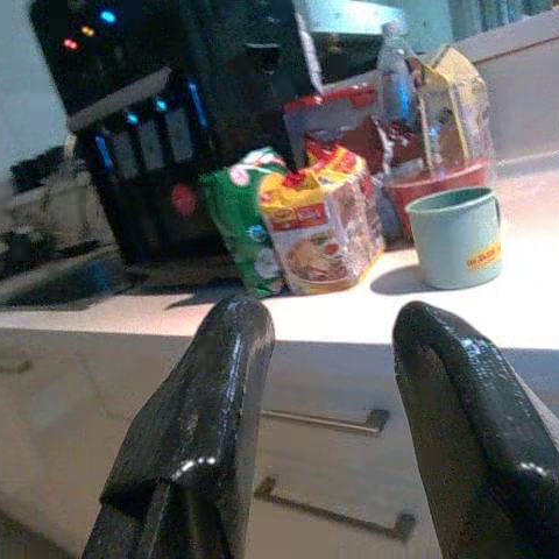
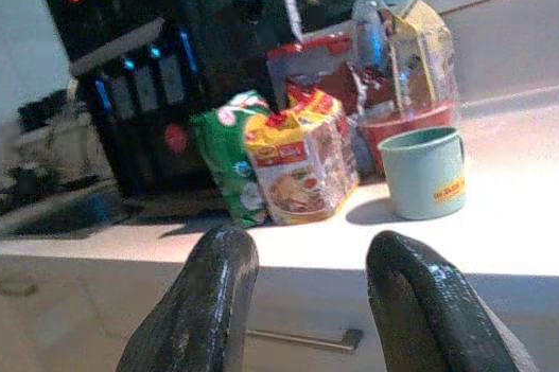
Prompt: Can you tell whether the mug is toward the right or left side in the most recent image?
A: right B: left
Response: A: right

